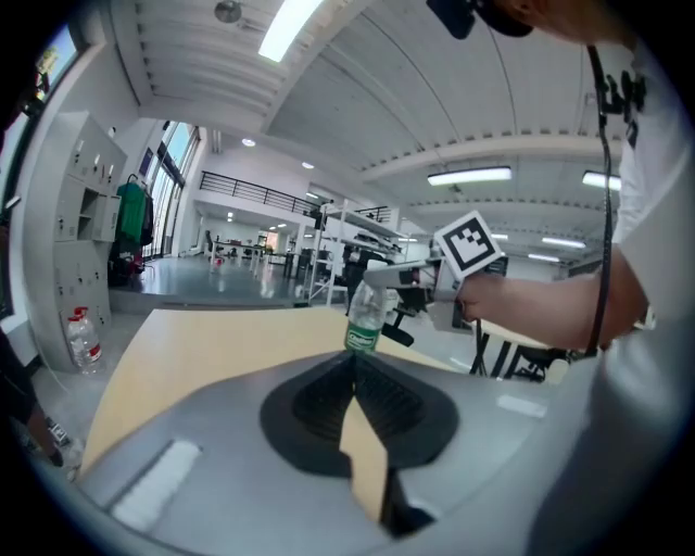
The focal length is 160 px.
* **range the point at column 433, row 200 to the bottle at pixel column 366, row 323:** 4.07m.
